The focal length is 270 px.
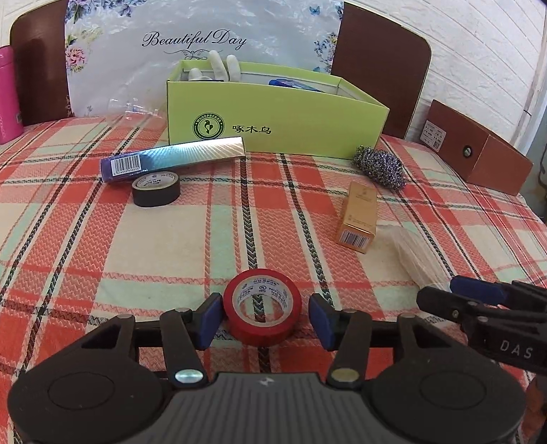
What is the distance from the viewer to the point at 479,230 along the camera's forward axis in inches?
11.95

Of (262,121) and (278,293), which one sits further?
(262,121)

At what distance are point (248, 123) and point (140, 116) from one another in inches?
8.10

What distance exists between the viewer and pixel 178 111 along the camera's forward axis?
0.258 meters

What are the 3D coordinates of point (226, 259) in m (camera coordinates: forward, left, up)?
(0.189, 0.034, -0.027)

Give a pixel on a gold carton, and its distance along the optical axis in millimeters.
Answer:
[357, 217], 220 millimeters

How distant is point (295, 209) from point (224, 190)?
7.0 cm

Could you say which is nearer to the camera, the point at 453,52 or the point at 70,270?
the point at 70,270

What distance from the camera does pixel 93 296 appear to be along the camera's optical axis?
0.143m

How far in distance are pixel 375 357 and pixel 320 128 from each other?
0.861 ft

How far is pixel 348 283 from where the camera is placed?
0.636 feet

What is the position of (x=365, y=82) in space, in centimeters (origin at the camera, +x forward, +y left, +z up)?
(42.9, -17.3, 26.5)

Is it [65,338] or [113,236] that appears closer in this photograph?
[65,338]

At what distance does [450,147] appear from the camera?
436 mm

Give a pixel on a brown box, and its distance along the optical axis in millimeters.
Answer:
(483, 154), 365 millimeters

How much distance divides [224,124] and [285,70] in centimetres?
19.1

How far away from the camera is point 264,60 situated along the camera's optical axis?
383 millimetres

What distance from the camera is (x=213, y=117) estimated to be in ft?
0.895

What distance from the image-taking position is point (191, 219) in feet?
0.704
